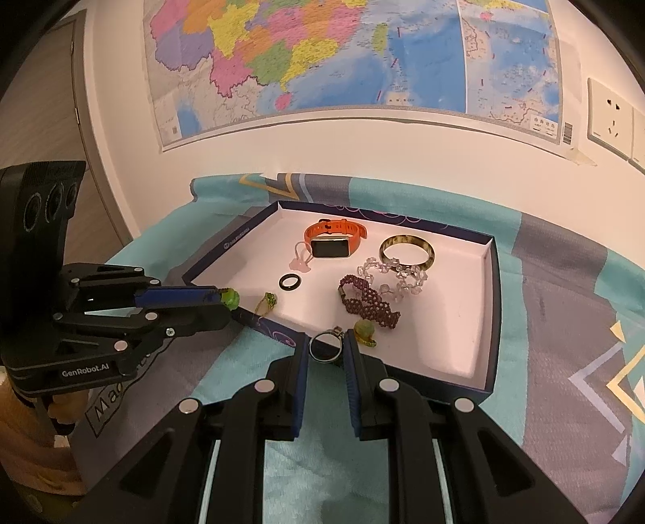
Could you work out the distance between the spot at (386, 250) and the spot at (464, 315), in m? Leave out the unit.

0.116

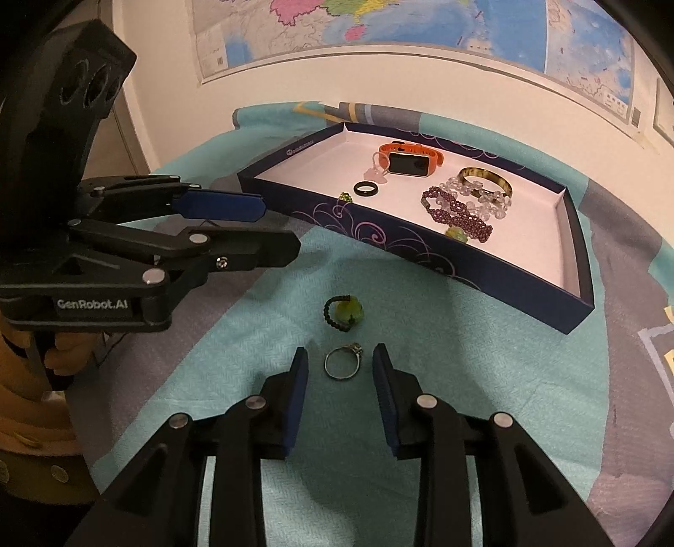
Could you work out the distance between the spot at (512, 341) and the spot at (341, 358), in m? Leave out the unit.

0.099

